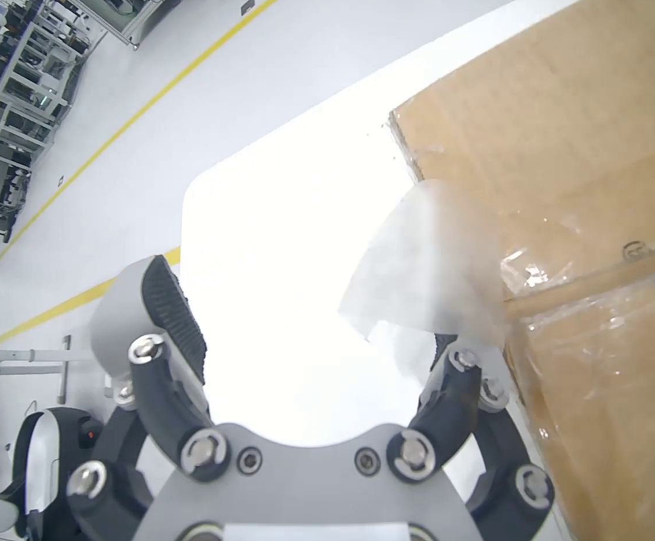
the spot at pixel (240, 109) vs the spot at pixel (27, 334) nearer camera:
the spot at pixel (240, 109)
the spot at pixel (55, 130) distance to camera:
3.27 m
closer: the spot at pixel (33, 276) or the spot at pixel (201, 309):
the spot at pixel (201, 309)
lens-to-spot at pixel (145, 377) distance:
0.07 m
